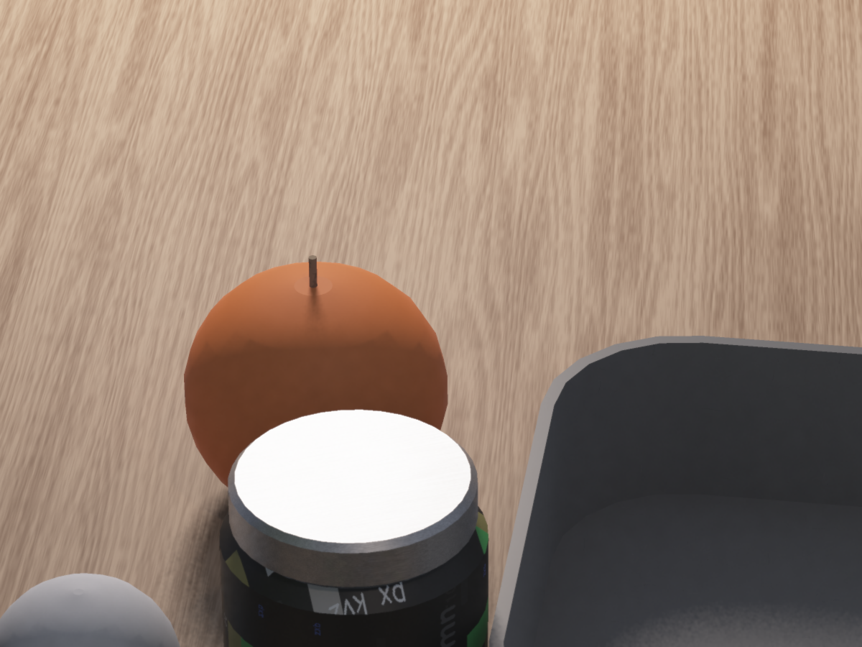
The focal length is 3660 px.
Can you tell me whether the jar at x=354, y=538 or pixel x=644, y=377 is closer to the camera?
The jar at x=354, y=538, I think.
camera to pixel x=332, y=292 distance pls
It's roughly 1127 millimeters from the lens.
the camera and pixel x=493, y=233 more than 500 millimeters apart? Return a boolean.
true
